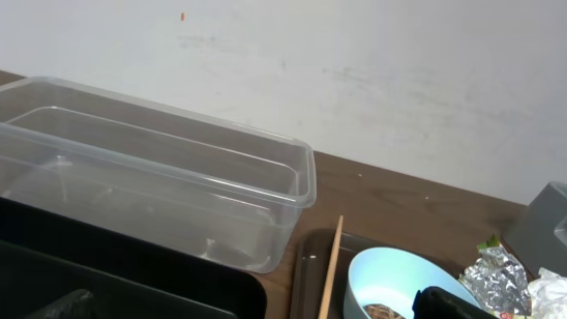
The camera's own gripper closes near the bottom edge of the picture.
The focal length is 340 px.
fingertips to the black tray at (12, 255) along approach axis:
6.1 in
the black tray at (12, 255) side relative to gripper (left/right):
left
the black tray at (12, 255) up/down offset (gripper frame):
4.0 in down
